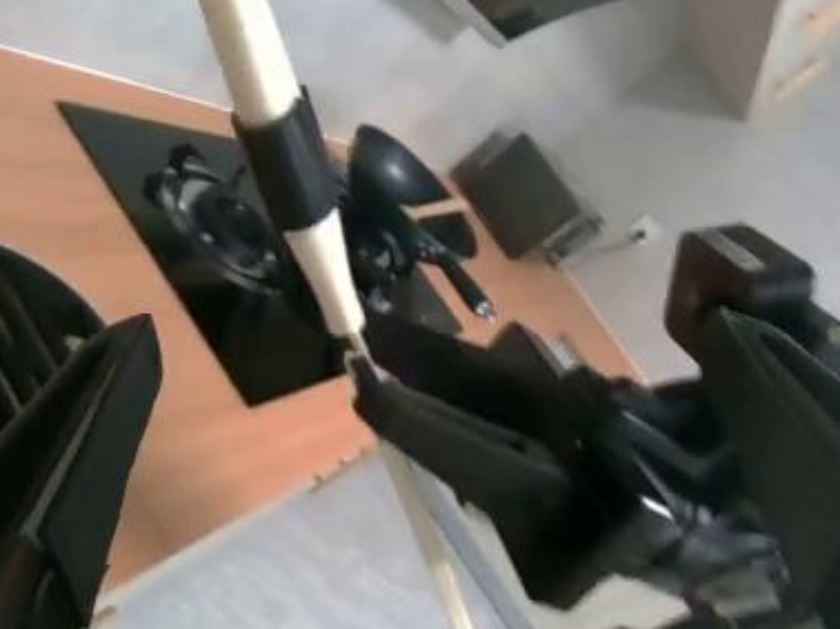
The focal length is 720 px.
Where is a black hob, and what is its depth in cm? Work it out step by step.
Position in the image: (245, 301)
Opposite edges: (144, 121), (311, 384)
Apparent span = √((311 - 144)² + (384 - 121)²) = 312 px
Actual span ≈ 39.9 cm
Distance from the camera = focal length × actual span / apparent span = 720 × 39.9 / 312 = 92.1 cm
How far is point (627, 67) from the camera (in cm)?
176.9
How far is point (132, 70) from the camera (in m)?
0.923
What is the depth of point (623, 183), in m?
1.931
